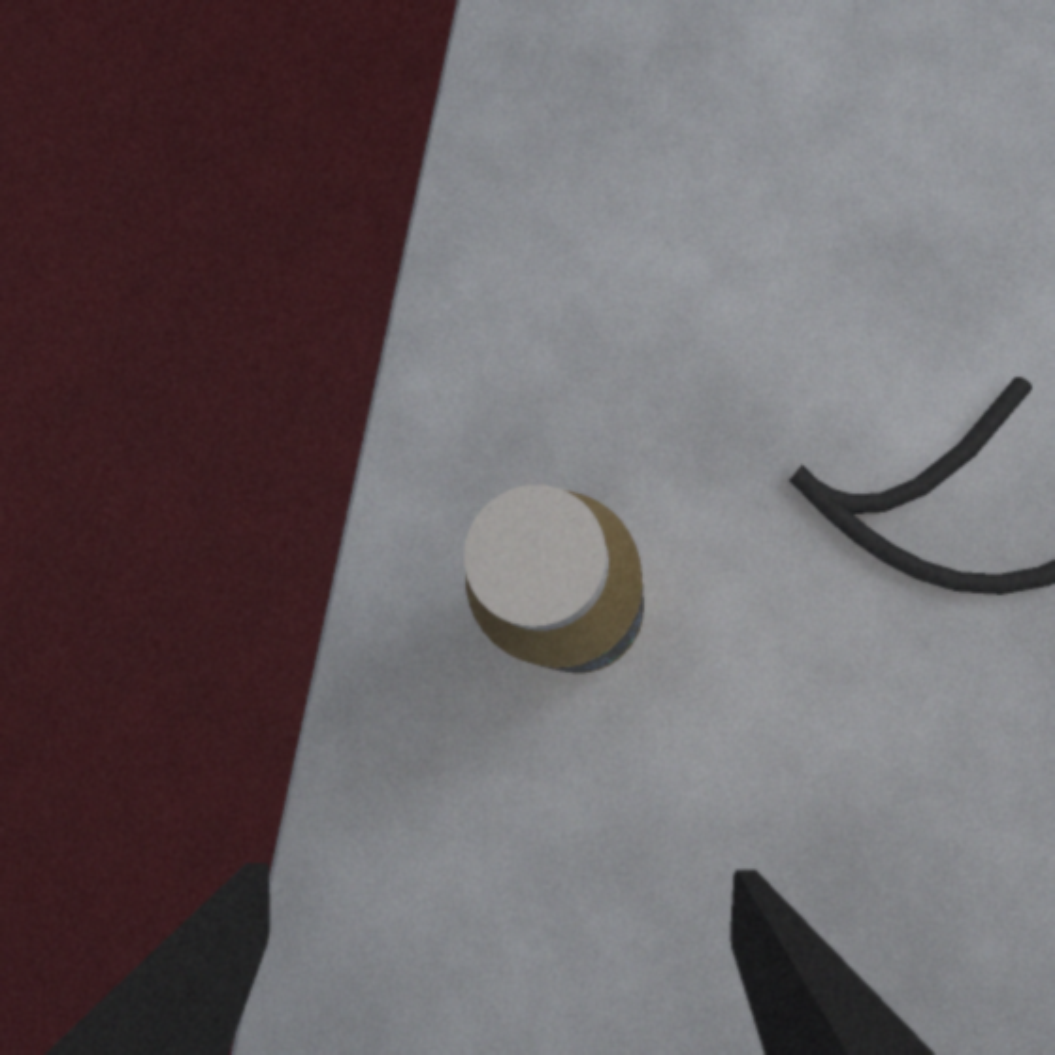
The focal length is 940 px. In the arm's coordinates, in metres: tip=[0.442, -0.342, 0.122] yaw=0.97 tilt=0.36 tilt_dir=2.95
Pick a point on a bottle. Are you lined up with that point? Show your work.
Bottle: at (554, 579)
Where the gripper would land: (577, 794)
Offset right in the picture: about 0.004 m
Offset up in the picture: about 0.056 m
Picture right, in the arm's axes = (cos(yaw), sin(yaw)) = (cos(0.97), sin(0.97)) = (0.565, 0.825)
Picture up, in the arm's axes = (-sin(yaw), cos(yaw)) = (-0.825, 0.565)
Move = offset right * picture right + offset up * picture up = 0.004 * (0.565, 0.825) + 0.056 * (-0.825, 0.565) = (-0.044, 0.035) m
New position = tip + move = (0.442, -0.342) + (-0.044, 0.035) = (0.398, -0.307) m
Length of the move = sqrt((-0.044)^2 + 0.035^2) = 0.056 m
Lined up (within 0.02 m)? 0.056 >= 0.02, so no
